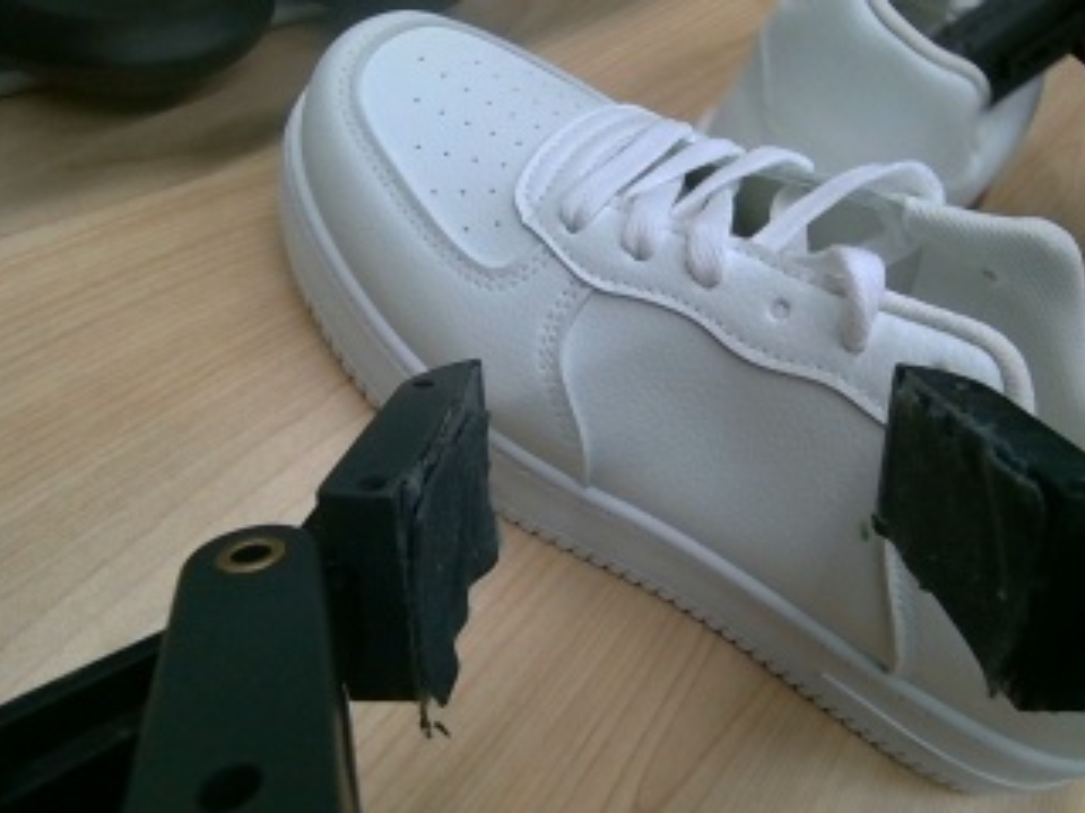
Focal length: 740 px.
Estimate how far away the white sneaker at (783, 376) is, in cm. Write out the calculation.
Physical size ≈ 11.8 cm
Endpoints: (652, 588), (912, 168)
Size in the image = √((912 − 652)² + (588 − 168)²) = 494 px
Distance = focal length × physical size ÷ size in the image = 740 × 11.8 ÷ 494 = 17.7 cm
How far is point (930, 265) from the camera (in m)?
0.166
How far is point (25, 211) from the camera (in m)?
0.191
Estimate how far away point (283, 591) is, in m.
0.064
